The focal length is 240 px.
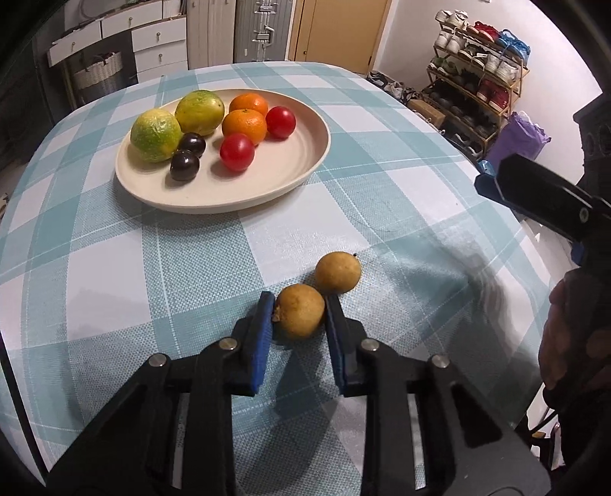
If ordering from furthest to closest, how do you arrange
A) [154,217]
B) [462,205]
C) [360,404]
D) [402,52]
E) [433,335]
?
[402,52] → [462,205] → [154,217] → [433,335] → [360,404]

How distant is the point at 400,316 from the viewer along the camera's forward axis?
0.136m

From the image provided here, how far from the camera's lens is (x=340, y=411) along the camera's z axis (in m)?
0.100

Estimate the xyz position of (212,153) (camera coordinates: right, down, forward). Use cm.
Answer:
(-8.0, -7.8, 19.5)

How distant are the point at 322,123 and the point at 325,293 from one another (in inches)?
6.36

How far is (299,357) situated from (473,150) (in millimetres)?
1678

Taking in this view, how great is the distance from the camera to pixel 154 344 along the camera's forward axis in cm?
10.5

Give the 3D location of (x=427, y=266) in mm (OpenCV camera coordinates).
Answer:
(99, 22, 162)

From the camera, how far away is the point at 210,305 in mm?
125

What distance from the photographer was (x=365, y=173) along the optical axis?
214 millimetres

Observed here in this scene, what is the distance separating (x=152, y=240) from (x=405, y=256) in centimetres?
18.5

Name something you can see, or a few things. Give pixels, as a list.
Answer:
- cream plate [267, 183]
- shoe rack [477, 92]

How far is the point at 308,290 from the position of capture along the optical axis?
0.116 metres

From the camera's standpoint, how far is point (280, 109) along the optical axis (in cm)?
20.0

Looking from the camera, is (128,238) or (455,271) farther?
(455,271)

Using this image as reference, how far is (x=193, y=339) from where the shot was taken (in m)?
0.112

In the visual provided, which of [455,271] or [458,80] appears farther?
[458,80]

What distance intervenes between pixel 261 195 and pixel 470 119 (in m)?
1.657
